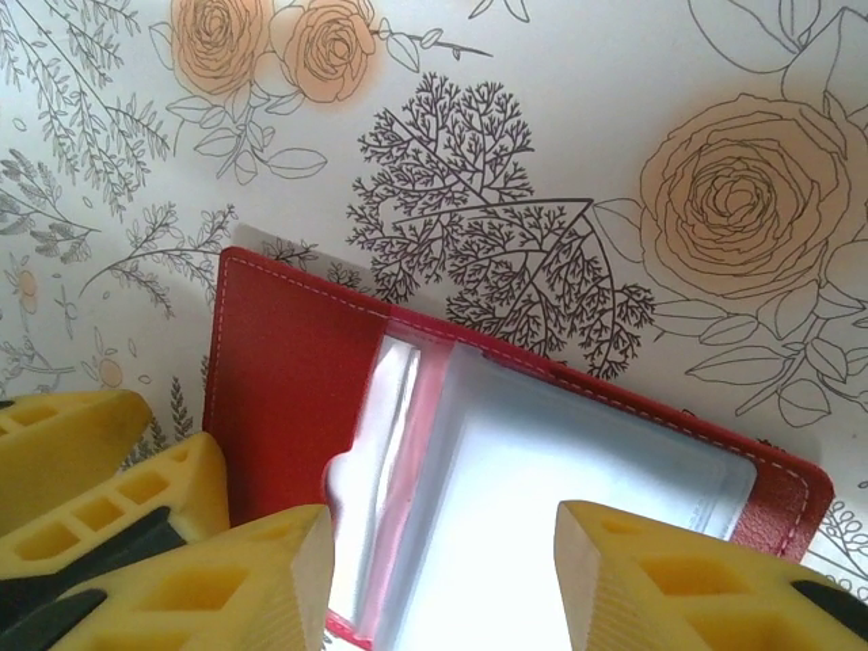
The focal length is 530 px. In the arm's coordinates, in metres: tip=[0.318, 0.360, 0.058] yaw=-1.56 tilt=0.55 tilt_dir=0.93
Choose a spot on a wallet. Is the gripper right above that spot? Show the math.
Wallet: pixel (441, 437)
Going straight down, the gripper lands at: (511, 457)
Gap right in the picture: about -0.019 m
Gap up in the picture: about 0.003 m
Picture right, in the arm's axes = (cos(yaw), sin(yaw)) = (cos(-1.56), sin(-1.56)) = (0.011, -1.000)
Picture up, in the arm's axes = (-sin(yaw), cos(yaw)) = (1.000, 0.011)
Move = gap right * picture right + gap up * picture up = -0.019 * (0.011, -1.000) + 0.003 * (1.000, 0.011) = (0.003, 0.019) m
Target = tip + move = (0.318, 0.360) + (0.003, 0.019) = (0.321, 0.379) m
Distance to move = sqrt(0.003^2 + 0.019^2) = 0.019 m
Lined up (within 0.02 m)? 0.019 < 0.02, so yes
